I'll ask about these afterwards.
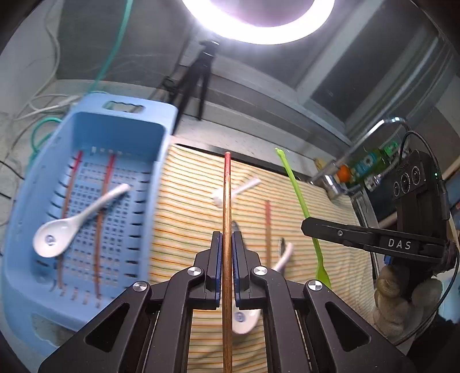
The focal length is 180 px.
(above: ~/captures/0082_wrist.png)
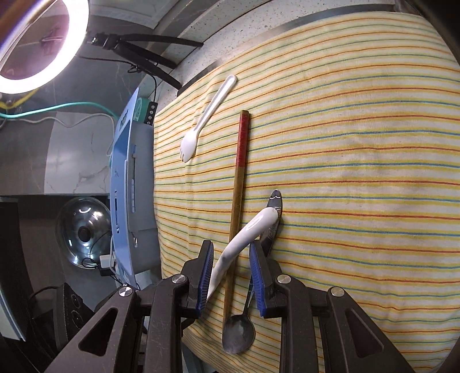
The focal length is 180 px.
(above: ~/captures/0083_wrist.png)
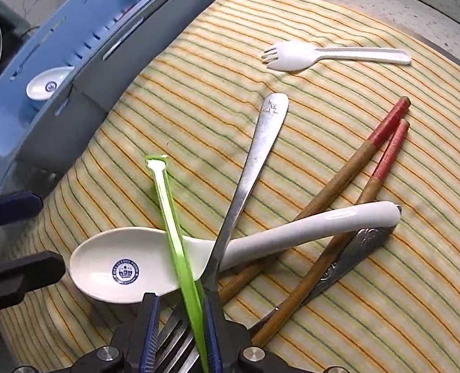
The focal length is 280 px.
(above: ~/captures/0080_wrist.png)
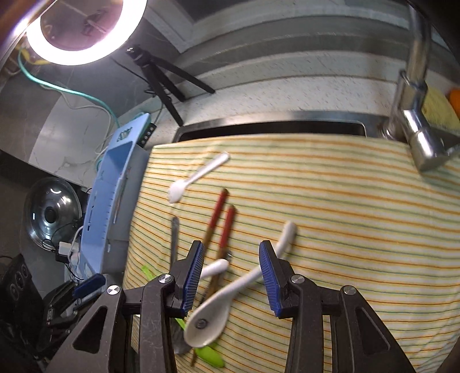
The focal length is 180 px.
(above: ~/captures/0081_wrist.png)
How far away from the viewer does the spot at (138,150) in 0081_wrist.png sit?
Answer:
approximately 11.3in
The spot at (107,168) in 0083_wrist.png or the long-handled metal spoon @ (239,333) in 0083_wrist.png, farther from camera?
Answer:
the spot at (107,168) in 0083_wrist.png
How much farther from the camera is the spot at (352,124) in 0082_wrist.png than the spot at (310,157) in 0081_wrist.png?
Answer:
18.0in
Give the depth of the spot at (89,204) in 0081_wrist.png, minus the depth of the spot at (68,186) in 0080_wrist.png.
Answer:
6.1in
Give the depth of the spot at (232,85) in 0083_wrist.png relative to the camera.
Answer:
approximately 5.6in
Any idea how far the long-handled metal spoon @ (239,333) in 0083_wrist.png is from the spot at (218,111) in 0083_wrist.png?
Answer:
approximately 8.4in
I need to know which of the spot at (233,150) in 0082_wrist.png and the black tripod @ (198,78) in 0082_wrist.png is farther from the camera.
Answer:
the spot at (233,150) in 0082_wrist.png
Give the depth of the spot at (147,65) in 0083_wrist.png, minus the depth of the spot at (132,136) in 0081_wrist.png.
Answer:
-2.8in
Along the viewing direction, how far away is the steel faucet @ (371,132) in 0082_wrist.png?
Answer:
approximately 11.5in
